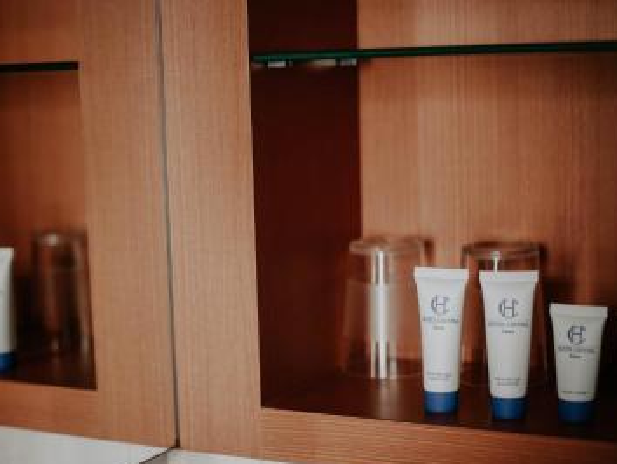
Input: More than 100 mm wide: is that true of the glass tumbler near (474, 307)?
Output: No
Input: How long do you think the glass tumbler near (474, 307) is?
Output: 108 mm
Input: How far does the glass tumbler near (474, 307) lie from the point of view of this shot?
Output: 1210 mm
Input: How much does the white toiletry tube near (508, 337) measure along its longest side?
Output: 103 mm
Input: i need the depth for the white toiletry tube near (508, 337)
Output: 1109 mm
